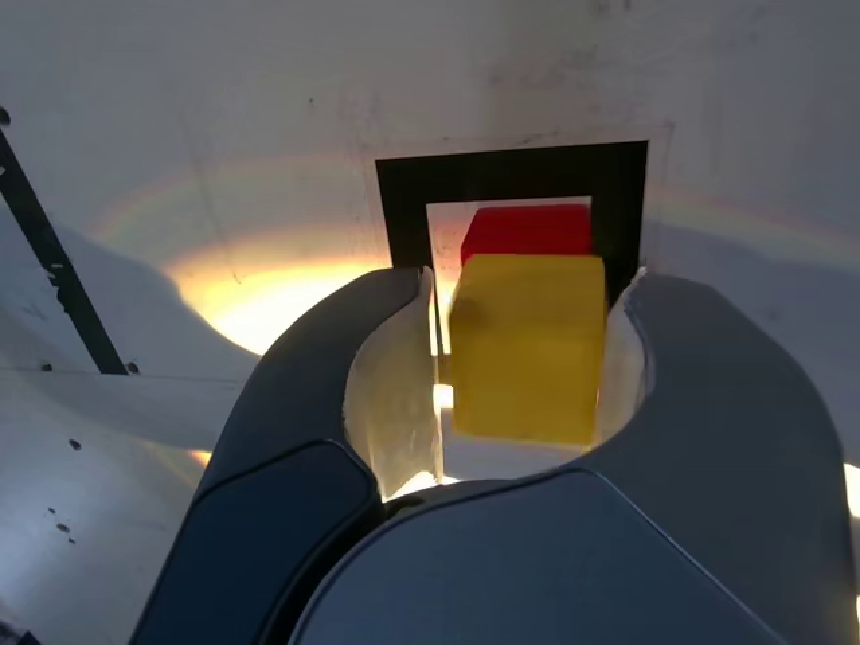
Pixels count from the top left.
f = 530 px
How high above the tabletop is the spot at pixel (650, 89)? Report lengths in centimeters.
0.0

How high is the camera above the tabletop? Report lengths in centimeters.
19.3

